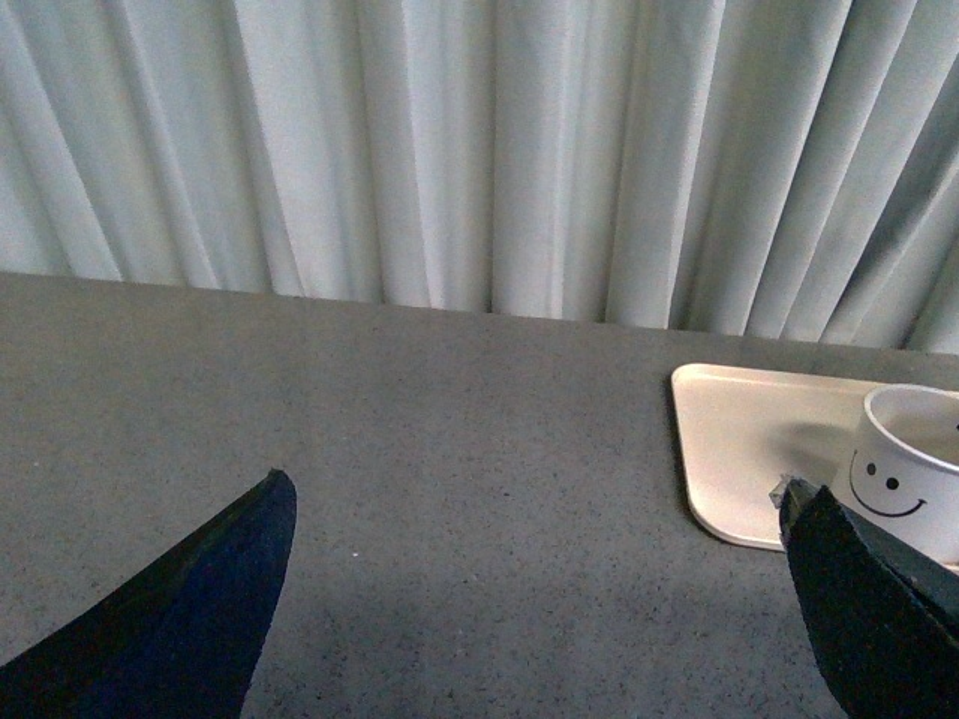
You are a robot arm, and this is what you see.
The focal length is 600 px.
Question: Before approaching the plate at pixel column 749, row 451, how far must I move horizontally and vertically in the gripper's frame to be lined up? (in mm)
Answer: 215 mm to the right, then 236 mm down.

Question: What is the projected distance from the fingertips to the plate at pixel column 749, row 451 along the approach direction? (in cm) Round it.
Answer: About 31 cm.

